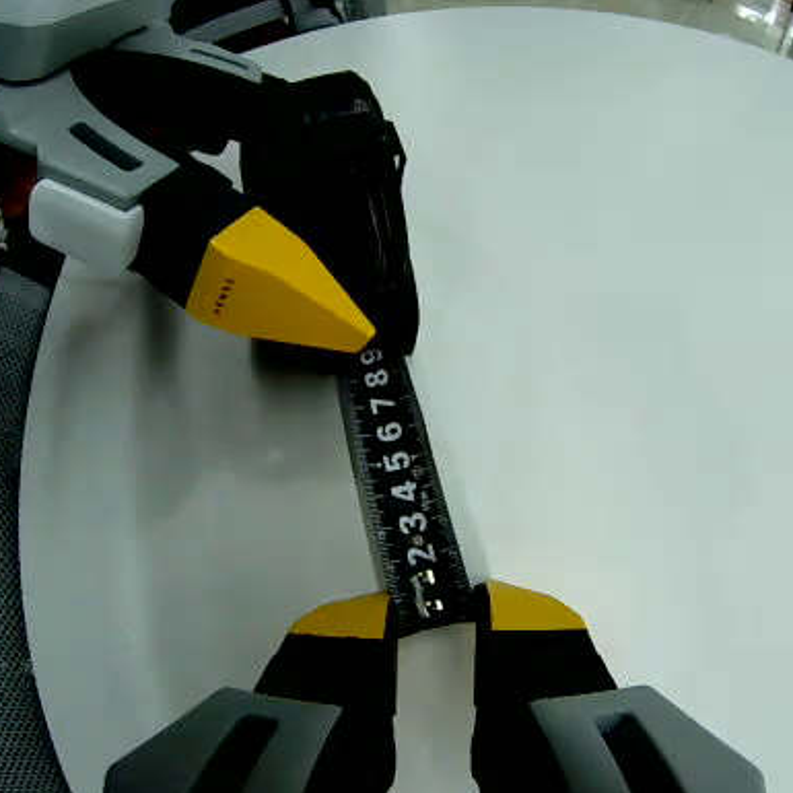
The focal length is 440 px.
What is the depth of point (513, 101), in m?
0.241
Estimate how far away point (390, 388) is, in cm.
13.5
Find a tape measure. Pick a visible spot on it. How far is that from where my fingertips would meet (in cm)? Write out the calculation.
Where the fingertips would meet: pixel (451, 573), depth ≈ 12.5 cm
Tape measure: pixel (412, 536), depth ≈ 11.3 cm
Ahead = object depth - fingertip depth = 11.3 - 12.5 = -1.2 cm
Right of the fingertips ≈ -1.1 cm
Down from the fingertips ≈ -1.8 cm
Total distance = sqrt(ahead^2 + right^2 + down^2) = sqrt((-1.2)^2 + (-1.1)^2 + (-1.8)^2) = 2.4 cm
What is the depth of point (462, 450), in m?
0.148
